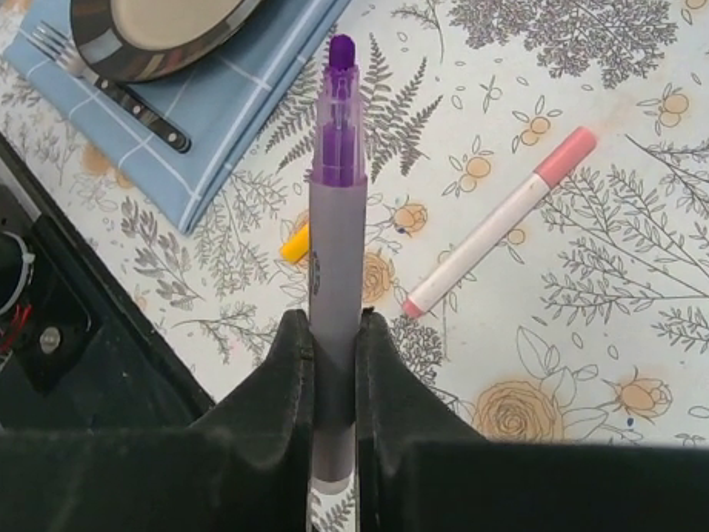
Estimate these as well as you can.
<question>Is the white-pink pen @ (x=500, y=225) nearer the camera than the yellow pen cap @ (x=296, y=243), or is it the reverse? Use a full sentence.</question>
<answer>Looking at the white-pink pen @ (x=500, y=225) and the yellow pen cap @ (x=296, y=243), what sits nearer the lens is the white-pink pen.</answer>
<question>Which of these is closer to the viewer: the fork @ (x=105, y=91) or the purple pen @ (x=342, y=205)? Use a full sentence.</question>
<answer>The fork @ (x=105, y=91) and the purple pen @ (x=342, y=205) differ in depth, and the closer of them is the purple pen.</answer>
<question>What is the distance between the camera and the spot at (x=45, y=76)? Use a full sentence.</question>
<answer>The estimated depth of the spot at (x=45, y=76) from the camera is 49.4 centimeters.</answer>
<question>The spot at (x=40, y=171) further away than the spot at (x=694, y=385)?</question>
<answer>yes</answer>
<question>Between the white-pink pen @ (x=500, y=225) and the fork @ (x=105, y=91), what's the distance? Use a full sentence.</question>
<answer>The 3D distance between the white-pink pen @ (x=500, y=225) and the fork @ (x=105, y=91) comes to 32.1 centimeters.</answer>
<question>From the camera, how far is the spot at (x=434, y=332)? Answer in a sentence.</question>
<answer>The camera's distance to the spot at (x=434, y=332) comes out to 30.4 centimeters.</answer>
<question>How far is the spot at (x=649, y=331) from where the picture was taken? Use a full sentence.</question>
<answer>From the viewpoint of this photo, the spot at (x=649, y=331) is 26.1 centimeters away.</answer>
